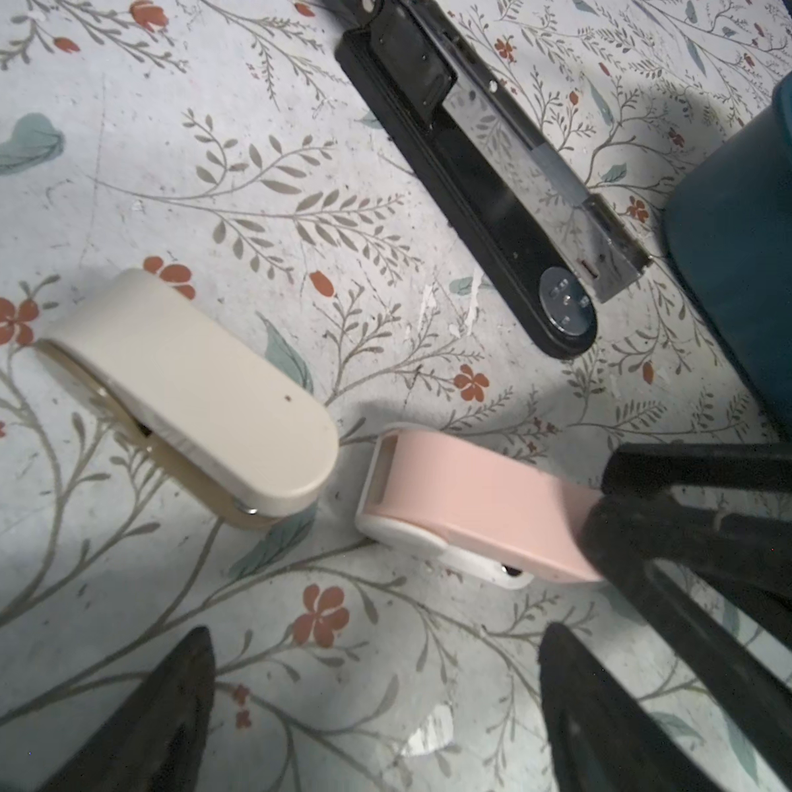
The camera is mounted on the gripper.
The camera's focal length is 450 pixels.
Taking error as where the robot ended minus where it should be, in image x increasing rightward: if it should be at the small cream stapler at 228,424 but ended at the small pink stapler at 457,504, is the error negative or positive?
positive
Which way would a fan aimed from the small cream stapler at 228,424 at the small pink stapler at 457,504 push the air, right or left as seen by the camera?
right
